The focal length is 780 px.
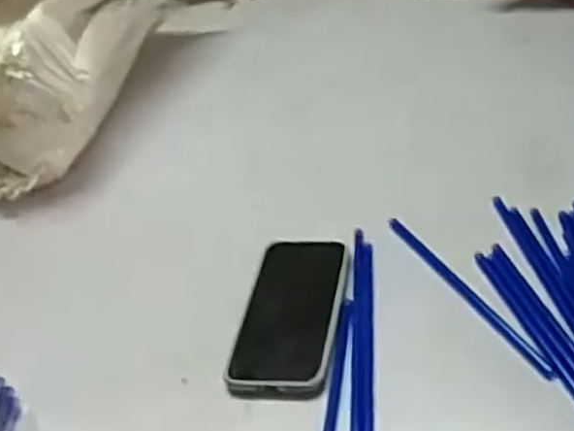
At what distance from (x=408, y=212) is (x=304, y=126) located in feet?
0.61

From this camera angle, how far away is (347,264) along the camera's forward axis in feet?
2.19

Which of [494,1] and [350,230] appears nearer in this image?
[350,230]

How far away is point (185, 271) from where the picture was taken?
27.25 inches

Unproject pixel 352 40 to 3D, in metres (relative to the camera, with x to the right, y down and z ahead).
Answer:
(0.085, -0.225, 0.999)

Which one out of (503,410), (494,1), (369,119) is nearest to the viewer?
(503,410)

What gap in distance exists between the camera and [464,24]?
99.2 cm

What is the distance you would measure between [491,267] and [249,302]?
0.671ft

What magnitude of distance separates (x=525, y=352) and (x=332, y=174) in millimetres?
283

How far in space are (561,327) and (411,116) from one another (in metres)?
0.33

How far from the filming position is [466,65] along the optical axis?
2.995 ft

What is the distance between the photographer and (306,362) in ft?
1.94

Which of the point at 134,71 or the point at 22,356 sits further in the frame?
the point at 134,71

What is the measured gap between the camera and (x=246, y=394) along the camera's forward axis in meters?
0.59

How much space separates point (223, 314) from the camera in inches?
25.38

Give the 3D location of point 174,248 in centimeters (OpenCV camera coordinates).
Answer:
(-10.1, 3.0, 71.7)

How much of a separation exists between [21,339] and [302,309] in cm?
22.5

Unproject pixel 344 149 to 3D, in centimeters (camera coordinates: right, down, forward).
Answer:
(6.0, -6.8, 80.3)

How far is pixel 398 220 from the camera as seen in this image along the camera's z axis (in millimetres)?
704

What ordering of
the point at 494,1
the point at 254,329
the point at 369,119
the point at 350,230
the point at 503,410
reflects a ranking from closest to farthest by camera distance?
the point at 503,410, the point at 254,329, the point at 350,230, the point at 369,119, the point at 494,1

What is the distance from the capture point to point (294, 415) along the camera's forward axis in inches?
22.14

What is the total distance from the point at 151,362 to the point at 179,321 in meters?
0.04

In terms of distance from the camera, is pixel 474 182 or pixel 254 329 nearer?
pixel 254 329
